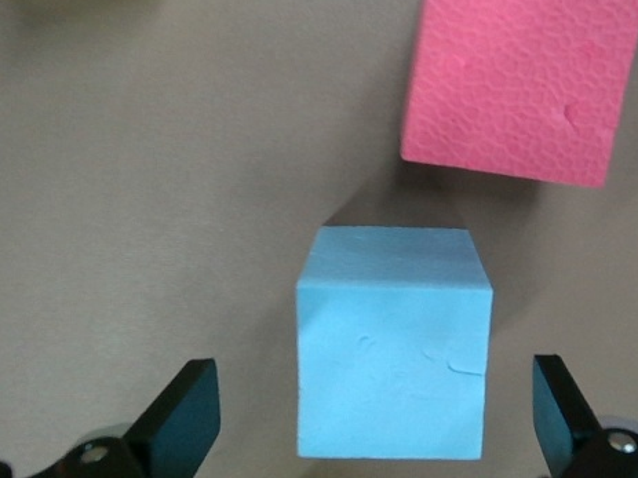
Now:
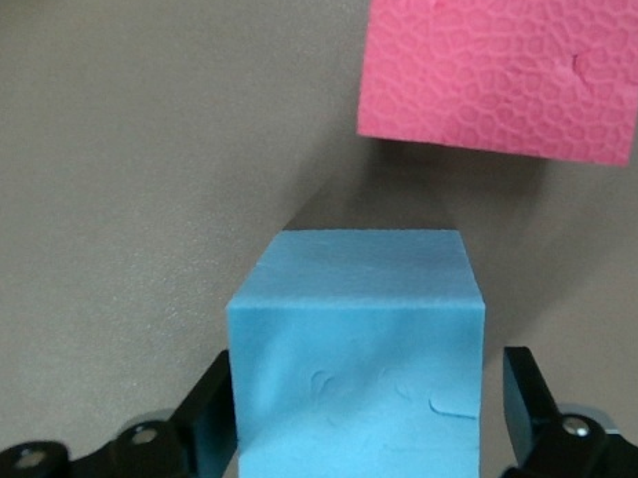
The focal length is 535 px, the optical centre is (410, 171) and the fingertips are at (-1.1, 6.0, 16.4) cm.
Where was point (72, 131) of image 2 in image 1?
[151, 138]
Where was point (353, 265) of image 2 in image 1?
[386, 256]
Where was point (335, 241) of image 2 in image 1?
[368, 236]
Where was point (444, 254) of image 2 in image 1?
[457, 249]
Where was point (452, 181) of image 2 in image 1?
[463, 189]
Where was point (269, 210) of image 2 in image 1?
[312, 208]
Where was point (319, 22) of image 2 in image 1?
[359, 59]
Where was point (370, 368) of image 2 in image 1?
[403, 335]
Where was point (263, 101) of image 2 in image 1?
[311, 120]
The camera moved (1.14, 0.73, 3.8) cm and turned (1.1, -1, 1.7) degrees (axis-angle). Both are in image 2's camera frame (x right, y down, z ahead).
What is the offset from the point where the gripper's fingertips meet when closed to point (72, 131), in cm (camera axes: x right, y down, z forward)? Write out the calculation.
Match in image 1: (151, 138)
Lens distortion: small
With the camera's turn undone = (151, 138) rotated by (-1.1, 1, -1.7) degrees = (162, 156)
Shift in x = 162 - 72 = 90 px
Pixels from centre = 162 - 410 = -248 px
Depth = (focal length * move right - pixels from centre * move ahead) / shift = (535 * 1.14 - (-248) * 3.8) / 90 = (609.9 - (-942.4)) / 90 = 1552.3 / 90 = 17.2 cm
Right of the camera = (x - centre x) * depth / focal length = (72 - 410) * 17.2 / 535 = -10.9 cm
Down from the camera = (y - centre y) * depth / focal length = (131 - 171) * 17.2 / 535 = -1.3 cm
From the fingertips = (right, down, depth) - fingertips = (-10.9, -1.3, 17.2) - (-1.1, 6.0, 16.4) = (-9.8, -7.3, 0.8) cm
Would the fingertips close on that exact spot? no
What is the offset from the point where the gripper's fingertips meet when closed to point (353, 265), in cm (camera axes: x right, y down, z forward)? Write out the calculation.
Match in image 1: (386, 256)
Lens distortion: small
With the camera's turn undone = (386, 256) rotated by (-1.1, 1, -1.7) degrees = (398, 267)
Shift in x = 398 - 353 = 45 px
Pixels from centre = 398 - 410 = -12 px
Depth = (focal length * move right - pixels from centre * move ahead) / shift = (535 * 1.14 - (-12) * 3.8) / 45 = (609.9 - (-45.6)) / 45 = 655.5 / 45 = 14.6 cm
Right of the camera = (x - centre x) * depth / focal length = (353 - 410) * 14.6 / 535 = -1.6 cm
Down from the camera = (y - centre y) * depth / focal length = (265 - 171) * 14.6 / 535 = 2.6 cm
From the fingertips = (right, down, depth) - fingertips = (-1.6, 2.6, 14.6) - (-1.1, 6.0, 16.4) = (-0.5, -3.4, -1.8) cm
Would the fingertips close on that exact spot? no
